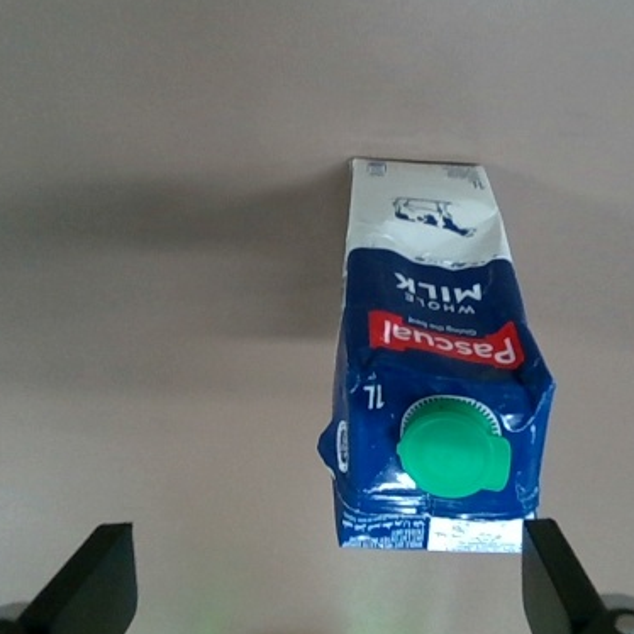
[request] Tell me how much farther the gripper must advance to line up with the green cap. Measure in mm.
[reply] around 36 mm
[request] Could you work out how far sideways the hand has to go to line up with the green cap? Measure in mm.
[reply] 36 mm to the right
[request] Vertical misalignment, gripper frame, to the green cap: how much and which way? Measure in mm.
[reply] 8 mm up
